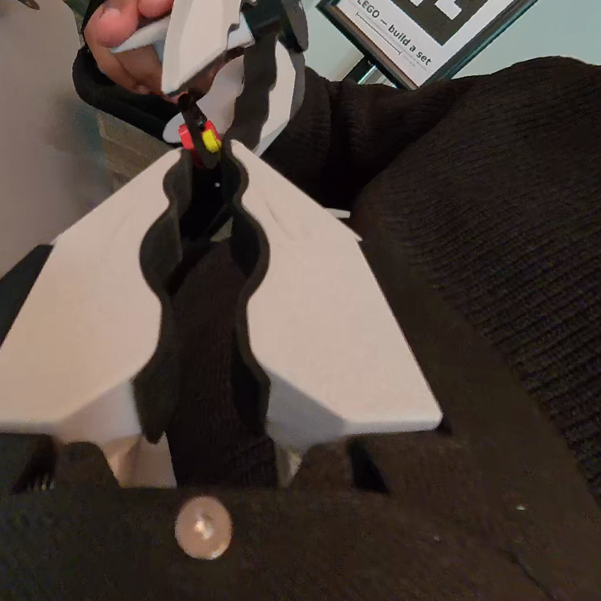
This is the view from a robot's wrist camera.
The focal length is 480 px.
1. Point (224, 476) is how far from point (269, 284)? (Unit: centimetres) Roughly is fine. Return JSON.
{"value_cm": 13}
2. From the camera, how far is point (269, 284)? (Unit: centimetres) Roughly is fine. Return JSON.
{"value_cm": 9}
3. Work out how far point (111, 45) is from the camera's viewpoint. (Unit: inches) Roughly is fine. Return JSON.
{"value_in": 7}
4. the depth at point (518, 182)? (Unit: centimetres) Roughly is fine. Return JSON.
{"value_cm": 30}
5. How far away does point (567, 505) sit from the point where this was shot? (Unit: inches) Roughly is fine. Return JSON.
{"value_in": 3}
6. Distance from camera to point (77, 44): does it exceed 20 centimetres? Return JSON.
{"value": true}
